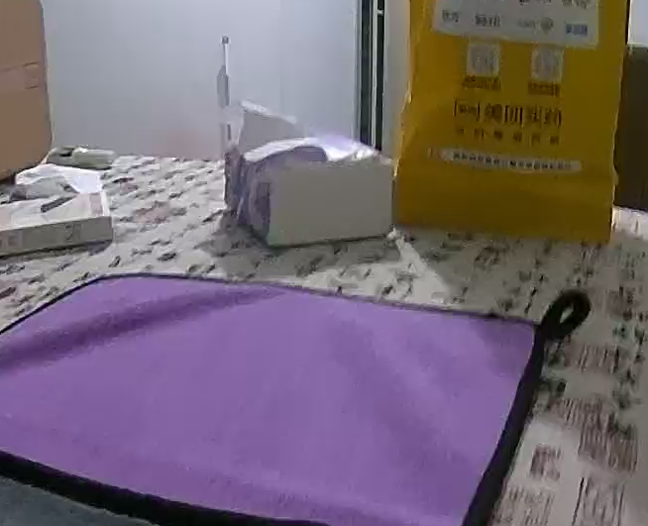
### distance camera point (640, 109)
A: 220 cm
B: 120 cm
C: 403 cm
B

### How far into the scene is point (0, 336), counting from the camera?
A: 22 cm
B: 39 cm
B

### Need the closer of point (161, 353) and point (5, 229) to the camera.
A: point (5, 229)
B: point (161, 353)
B

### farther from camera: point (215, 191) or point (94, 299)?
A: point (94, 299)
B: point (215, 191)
B

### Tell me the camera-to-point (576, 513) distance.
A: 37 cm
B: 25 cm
B

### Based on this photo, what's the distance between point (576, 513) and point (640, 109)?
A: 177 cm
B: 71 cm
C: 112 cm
C

